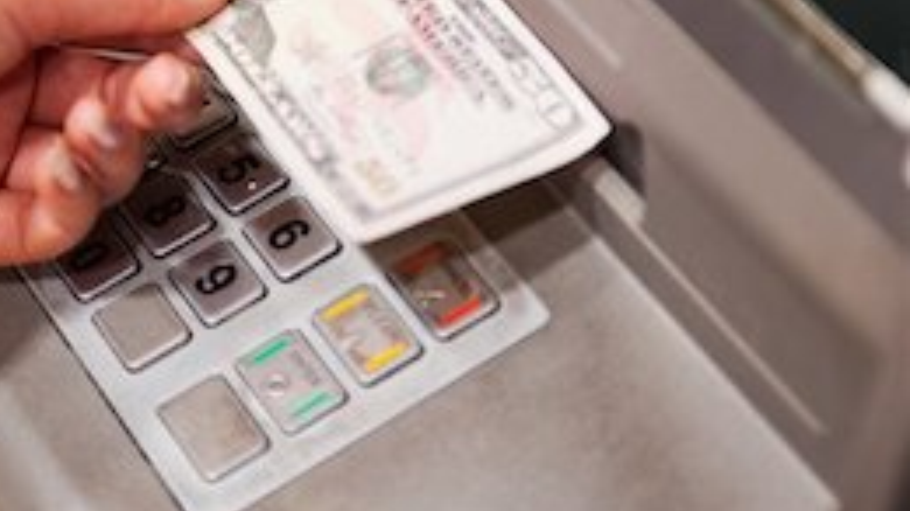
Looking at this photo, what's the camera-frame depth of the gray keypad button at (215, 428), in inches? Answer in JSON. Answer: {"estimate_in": 33.7}
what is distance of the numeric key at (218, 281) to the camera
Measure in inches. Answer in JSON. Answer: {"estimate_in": 34.7}
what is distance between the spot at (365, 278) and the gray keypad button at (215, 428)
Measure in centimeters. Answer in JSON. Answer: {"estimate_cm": 6.0}
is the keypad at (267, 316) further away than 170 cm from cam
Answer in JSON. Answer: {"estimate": false}
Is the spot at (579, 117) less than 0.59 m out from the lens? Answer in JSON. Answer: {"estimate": false}
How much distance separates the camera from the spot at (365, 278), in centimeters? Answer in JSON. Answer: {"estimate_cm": 87.8}
